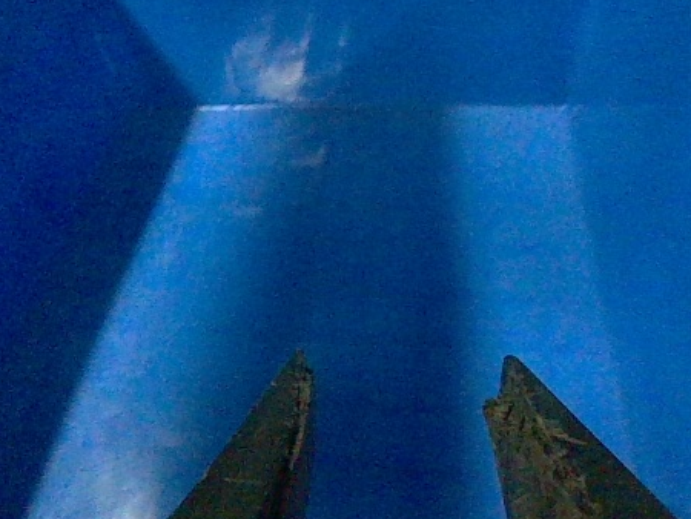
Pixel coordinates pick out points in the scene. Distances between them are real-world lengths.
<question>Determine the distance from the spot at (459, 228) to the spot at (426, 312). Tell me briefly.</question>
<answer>62 mm or so.</answer>
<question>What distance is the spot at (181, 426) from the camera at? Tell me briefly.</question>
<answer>302 mm, roughly.</answer>
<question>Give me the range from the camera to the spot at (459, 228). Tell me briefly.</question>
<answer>Roughly 361 mm from the viewpoint.</answer>
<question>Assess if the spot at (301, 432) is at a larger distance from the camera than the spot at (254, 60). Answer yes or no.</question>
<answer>no</answer>
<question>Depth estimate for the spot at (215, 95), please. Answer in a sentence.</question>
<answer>The camera is 437 mm from the spot at (215, 95).</answer>
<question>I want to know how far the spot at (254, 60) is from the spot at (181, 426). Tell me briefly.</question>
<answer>242 mm</answer>
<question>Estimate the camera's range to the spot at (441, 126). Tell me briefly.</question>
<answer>Depth: 414 mm.</answer>
